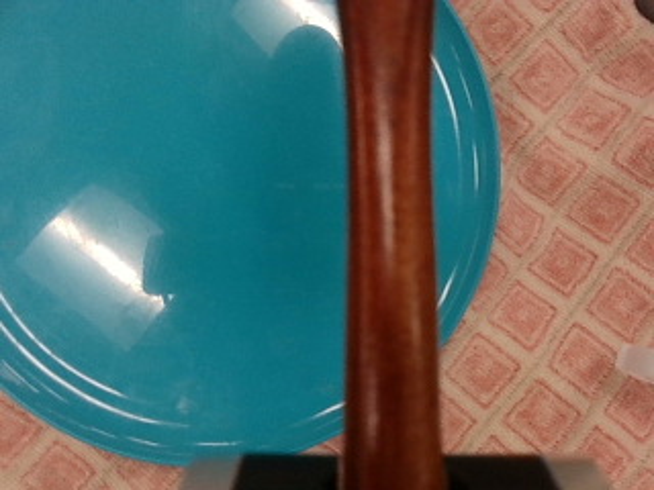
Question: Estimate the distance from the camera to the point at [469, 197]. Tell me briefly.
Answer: About 7.7 inches from the camera.

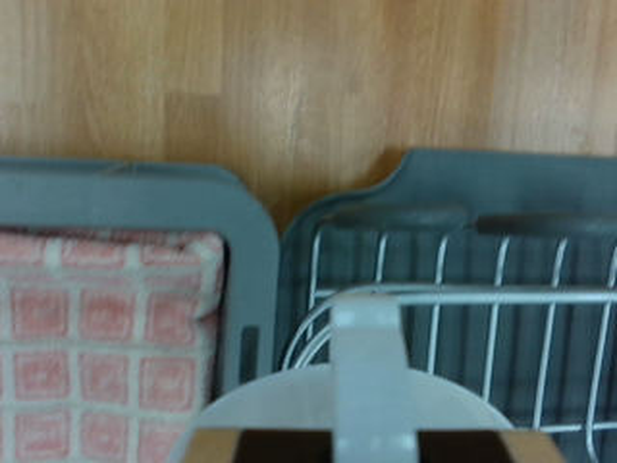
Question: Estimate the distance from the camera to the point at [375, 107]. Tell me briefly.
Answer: About 12.3 inches from the camera.

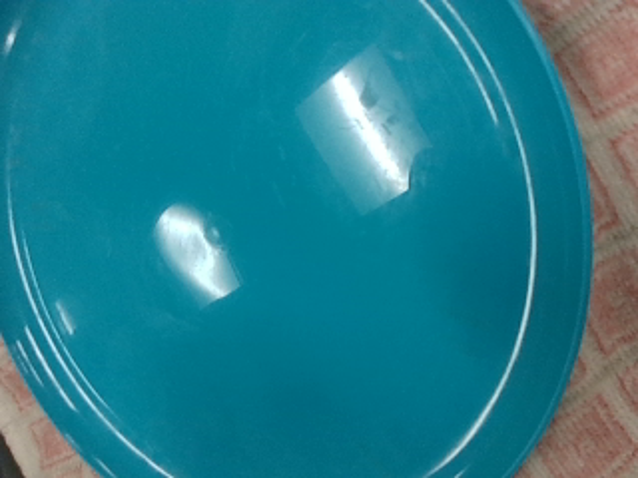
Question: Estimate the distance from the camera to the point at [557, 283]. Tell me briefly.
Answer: About 4.7 inches from the camera.

